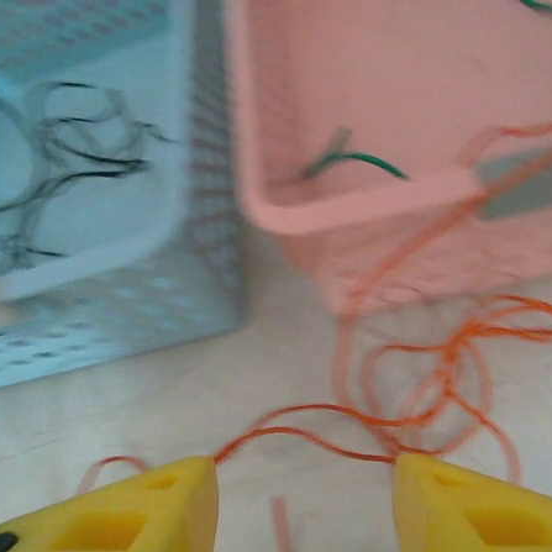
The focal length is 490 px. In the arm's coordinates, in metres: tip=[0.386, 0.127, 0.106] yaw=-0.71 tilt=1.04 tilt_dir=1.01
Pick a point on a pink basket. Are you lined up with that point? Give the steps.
Pink basket: pixel (416, 74)
Spot straight below the gripper: (373, 534)
Offset right in the picture: about 0.047 m
Offset up in the picture: about 0.229 m
Picture right, in the arm's axes = (cos(yaw), sin(yaw)) = (cos(-0.71), sin(-0.71)) = (0.758, -0.652)
Picture up, in the arm's axes = (-sin(yaw), cos(yaw)) = (0.652, 0.758)
Move = offset right * picture right + offset up * picture up = 0.047 * (0.758, -0.652) + 0.229 * (0.652, 0.758) = (0.185, 0.143) m
New position = tip + move = (0.386, 0.127) + (0.185, 0.143) = (0.571, 0.270) m
Length of the move = sqrt(0.185^2 + 0.143^2) = 0.234 m
Lined up (within 0.02 m)? 0.234 >= 0.02, so no
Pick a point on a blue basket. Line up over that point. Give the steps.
Blue basket: pixel (147, 277)
Spot straight below the gripper: (373, 534)
Offset right in the picture: about -0.062 m
Offset up in the picture: about 0.077 m
Picture right, in the arm's axes = (cos(yaw), sin(yaw)) = (cos(-0.71), sin(-0.71)) = (0.758, -0.652)
Picture up, in the arm's axes = (-sin(yaw), cos(yaw)) = (0.652, 0.758)
Move = offset right * picture right + offset up * picture up = -0.062 * (0.758, -0.652) + 0.077 * (0.652, 0.758) = (0.003, 0.099) m
New position = tip + move = (0.386, 0.127) + (0.003, 0.099) = (0.389, 0.226) m
Length of the move = sqrt(0.003^2 + 0.099^2) = 0.099 m
Lined up to begin with (within 0.02 m)? 0.099 >= 0.02, so no
